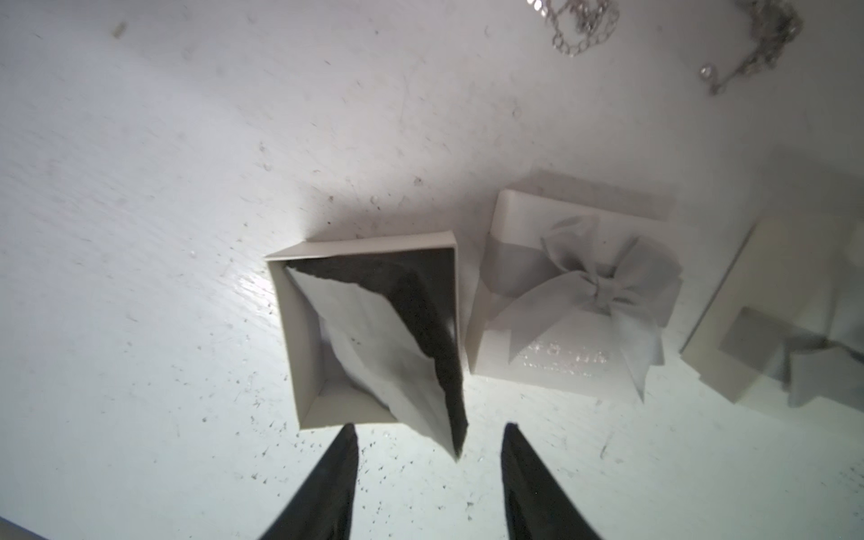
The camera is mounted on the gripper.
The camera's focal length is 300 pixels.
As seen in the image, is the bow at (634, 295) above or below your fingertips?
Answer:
above
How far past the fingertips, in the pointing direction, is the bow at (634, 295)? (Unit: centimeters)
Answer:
around 4 centimeters
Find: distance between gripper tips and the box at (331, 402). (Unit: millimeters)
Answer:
around 63 millimeters
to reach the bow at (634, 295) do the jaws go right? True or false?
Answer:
true
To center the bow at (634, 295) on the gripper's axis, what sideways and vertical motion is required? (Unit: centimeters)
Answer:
8 centimeters to the right, then 3 centimeters up
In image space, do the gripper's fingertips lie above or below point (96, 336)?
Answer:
below
